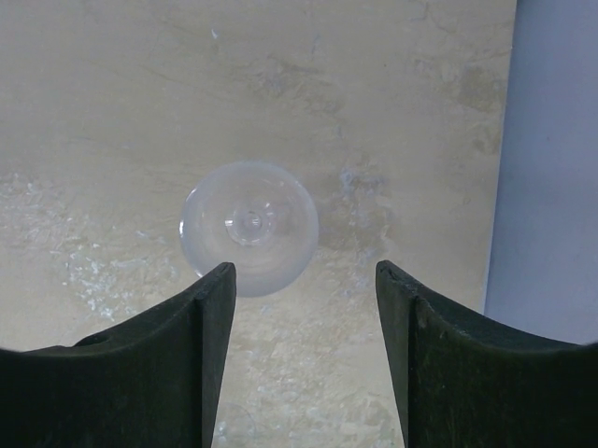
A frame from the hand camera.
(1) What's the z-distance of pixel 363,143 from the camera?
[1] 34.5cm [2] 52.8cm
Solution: [1]
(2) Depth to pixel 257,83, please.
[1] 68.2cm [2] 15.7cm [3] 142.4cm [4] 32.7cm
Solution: [4]
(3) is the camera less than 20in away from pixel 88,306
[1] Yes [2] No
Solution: [1]
